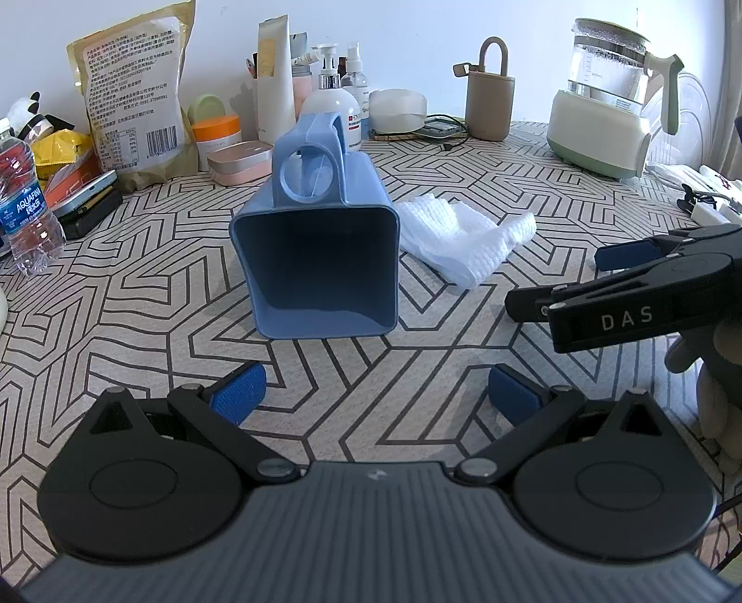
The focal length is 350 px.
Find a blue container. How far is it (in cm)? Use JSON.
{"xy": [310, 281], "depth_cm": 19.5}
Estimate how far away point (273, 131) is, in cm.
35.6
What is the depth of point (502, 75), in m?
0.41
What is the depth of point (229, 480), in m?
0.05
